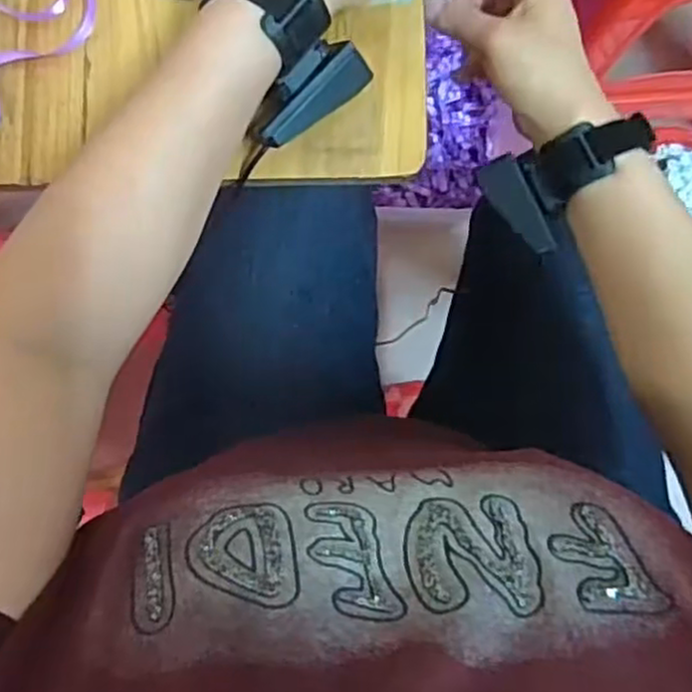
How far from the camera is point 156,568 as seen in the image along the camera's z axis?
254 mm

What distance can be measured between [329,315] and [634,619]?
1.200 ft

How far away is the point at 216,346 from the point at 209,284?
49mm

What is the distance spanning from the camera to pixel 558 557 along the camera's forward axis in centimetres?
26.2

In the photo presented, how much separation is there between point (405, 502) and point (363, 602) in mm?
49

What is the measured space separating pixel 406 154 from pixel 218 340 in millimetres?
208

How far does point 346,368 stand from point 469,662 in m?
0.37

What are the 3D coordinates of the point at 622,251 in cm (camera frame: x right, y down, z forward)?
(15.2, -5.8, 43.1)

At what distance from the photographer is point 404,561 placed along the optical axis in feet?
0.86

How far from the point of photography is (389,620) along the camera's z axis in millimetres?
241

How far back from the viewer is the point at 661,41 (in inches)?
47.73

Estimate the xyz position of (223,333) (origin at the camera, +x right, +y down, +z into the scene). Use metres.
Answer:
(-0.097, -0.013, 0.531)

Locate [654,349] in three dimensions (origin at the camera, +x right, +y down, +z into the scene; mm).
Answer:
(162, -2, 421)

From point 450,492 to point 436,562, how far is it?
3.8cm

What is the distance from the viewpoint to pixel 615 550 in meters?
0.27

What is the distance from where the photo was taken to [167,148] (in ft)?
1.04

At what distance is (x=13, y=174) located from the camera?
0.40 m

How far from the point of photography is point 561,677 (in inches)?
8.83
